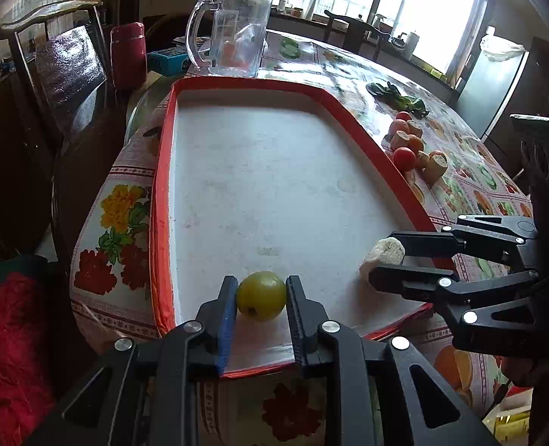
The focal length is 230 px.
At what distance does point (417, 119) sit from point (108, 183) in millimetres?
583

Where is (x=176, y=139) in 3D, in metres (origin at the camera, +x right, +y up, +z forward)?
(-0.095, 0.082, 0.202)

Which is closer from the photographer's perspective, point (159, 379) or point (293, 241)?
point (159, 379)

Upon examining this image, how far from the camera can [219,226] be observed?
0.156 m

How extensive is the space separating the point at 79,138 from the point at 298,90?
0.322m

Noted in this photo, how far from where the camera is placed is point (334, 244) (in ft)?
0.552

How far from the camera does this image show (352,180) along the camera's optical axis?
21.9 cm

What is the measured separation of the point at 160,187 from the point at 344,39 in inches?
65.49

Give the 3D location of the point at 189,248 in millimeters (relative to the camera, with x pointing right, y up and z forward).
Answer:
(-54, -16, 141)

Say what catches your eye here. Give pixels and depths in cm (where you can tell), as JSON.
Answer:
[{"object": "green round fruit", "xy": [260, 295], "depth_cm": 10.5}, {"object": "clear glass jug", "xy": [230, 35]}, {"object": "pale cut chunk", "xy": [384, 252], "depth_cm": 14.0}, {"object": "wooden chair", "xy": [57, 62]}, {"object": "red flask", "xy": [128, 54], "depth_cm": 26.7}]

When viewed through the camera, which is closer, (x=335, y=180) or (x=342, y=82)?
(x=335, y=180)

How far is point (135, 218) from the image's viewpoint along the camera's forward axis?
5.79 inches

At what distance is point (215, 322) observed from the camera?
0.082 m

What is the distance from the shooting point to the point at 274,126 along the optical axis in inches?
9.72

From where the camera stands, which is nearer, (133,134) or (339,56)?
(133,134)

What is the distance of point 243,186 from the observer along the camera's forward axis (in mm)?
183

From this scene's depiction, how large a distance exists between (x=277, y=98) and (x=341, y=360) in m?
0.305

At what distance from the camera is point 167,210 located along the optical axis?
13.9 cm
